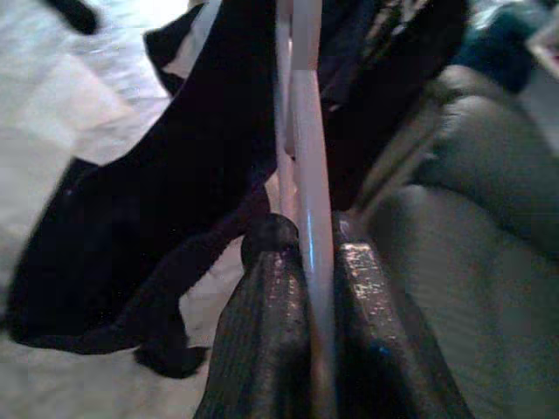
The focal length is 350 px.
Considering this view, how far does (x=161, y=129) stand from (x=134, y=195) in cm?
4.1

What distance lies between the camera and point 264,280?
6.3 cm

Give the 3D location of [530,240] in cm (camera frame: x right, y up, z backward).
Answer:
(57.7, -7.6, -80.1)

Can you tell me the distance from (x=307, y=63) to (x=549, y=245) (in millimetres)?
944

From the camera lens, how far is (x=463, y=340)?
516 millimetres

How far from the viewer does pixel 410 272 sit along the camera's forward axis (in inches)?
22.82

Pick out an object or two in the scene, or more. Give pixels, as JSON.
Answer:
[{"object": "pale hanger bar", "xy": [307, 175]}]

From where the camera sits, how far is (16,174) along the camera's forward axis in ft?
2.72

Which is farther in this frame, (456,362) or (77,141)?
(77,141)

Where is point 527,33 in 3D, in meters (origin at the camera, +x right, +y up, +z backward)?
(0.592, 0.414, -0.833)

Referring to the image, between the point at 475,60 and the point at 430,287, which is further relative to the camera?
the point at 475,60

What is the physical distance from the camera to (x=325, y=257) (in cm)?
6.9

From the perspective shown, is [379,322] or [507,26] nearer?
[379,322]

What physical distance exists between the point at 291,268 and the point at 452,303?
0.57 meters

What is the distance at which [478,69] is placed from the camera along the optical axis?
89.7cm

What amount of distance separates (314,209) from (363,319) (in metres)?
0.03

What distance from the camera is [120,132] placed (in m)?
1.01

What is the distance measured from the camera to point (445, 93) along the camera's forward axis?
31.90 inches
